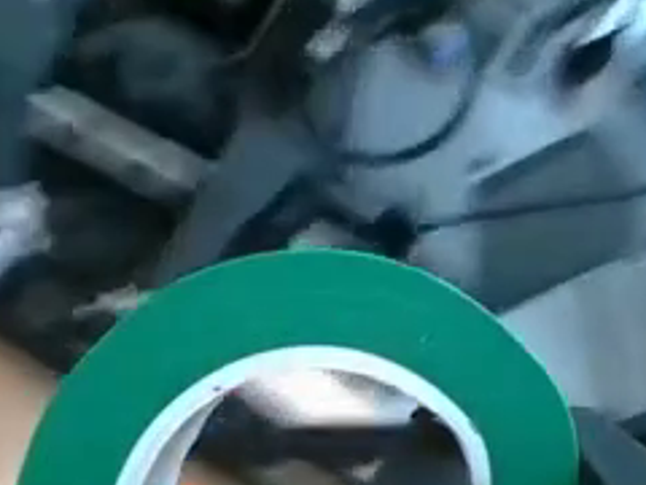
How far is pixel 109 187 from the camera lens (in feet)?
0.834

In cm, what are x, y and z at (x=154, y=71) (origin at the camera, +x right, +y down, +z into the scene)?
(-4.4, -4.6, 24.4)

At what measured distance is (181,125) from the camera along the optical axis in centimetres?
24.7

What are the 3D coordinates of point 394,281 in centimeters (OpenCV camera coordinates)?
(0.8, 0.4, 9.4)

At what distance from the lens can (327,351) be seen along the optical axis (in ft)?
0.311

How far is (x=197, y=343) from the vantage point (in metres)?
0.096

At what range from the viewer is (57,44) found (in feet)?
0.762

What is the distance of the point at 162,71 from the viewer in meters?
0.244

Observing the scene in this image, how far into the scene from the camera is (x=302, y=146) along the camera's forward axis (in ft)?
0.802

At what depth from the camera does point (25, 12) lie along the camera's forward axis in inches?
8.82

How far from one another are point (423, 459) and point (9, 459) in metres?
0.436

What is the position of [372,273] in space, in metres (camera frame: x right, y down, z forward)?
(0.006, 0.003, 0.094)

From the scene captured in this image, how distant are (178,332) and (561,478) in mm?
43

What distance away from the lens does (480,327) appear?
0.092m
